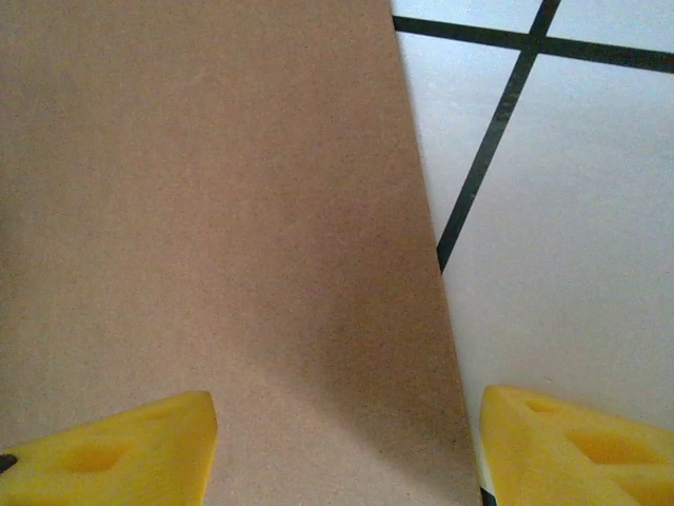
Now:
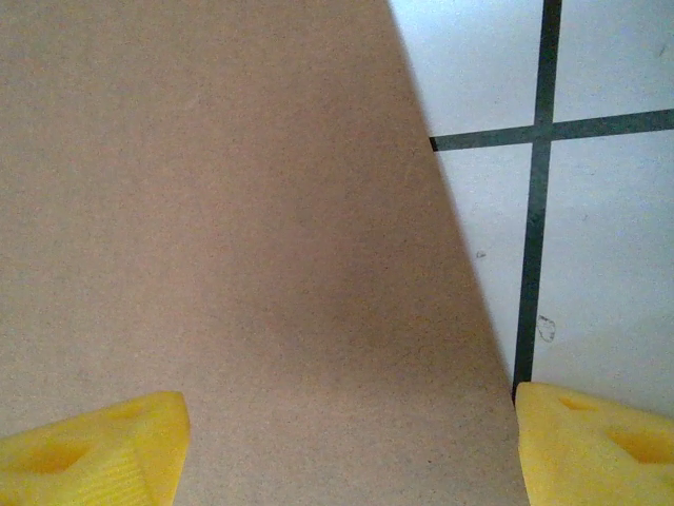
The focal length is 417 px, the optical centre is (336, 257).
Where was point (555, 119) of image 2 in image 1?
moved
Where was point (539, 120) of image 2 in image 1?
moved
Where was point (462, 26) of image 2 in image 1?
out of view
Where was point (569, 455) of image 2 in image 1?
on the gripper
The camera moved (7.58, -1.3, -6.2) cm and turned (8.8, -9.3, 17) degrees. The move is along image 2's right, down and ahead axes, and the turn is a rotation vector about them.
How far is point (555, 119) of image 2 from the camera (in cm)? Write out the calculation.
Match in image 1: it moved, so can't triangulate
Depth by eye ≈ 9.2 cm
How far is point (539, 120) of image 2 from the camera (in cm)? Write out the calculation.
Match in image 1: it moved, so can't triangulate
Depth by eye ≈ 9.4 cm
